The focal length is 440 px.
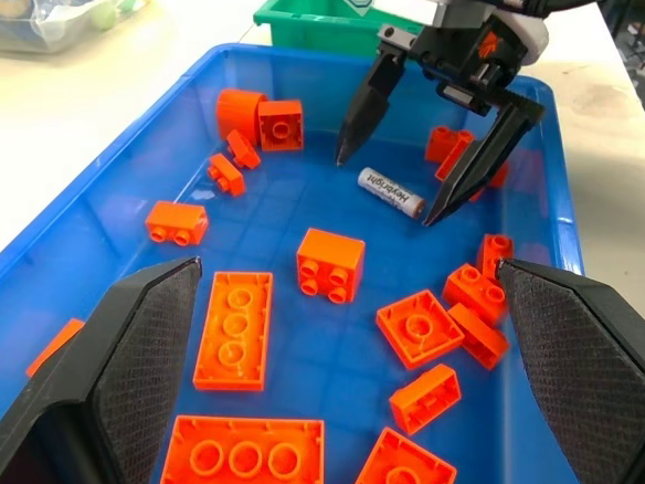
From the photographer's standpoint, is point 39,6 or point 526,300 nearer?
point 526,300

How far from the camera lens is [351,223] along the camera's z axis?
0.259m

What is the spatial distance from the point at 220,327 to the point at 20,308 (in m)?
0.083

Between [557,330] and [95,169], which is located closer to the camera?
[557,330]

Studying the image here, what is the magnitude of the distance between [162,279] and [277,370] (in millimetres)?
127

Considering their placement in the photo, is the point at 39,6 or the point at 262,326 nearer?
the point at 262,326

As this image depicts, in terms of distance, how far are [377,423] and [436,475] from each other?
3.1 cm

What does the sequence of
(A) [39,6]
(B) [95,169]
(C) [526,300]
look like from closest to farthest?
1. (C) [526,300]
2. (B) [95,169]
3. (A) [39,6]

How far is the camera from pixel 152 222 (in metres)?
0.239

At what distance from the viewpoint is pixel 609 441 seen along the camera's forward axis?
0.213 feet

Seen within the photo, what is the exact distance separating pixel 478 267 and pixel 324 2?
11.73 inches

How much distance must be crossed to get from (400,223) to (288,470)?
150 millimetres

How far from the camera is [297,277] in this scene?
23.3 cm

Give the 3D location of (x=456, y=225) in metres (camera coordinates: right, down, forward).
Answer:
(0.078, -0.009, 0.257)

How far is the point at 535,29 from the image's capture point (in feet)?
0.690

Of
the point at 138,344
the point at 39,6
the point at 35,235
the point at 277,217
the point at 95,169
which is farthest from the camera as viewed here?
the point at 39,6

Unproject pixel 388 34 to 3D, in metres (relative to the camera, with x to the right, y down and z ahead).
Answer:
(0.038, -0.120, 0.250)

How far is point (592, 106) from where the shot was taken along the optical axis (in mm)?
377

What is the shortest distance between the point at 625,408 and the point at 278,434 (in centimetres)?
12.9

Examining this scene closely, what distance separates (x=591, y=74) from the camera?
0.418 meters

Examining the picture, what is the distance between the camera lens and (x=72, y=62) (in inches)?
16.86

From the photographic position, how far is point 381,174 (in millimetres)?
273

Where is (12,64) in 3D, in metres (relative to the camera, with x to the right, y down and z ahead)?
(-0.313, -0.179, 0.422)
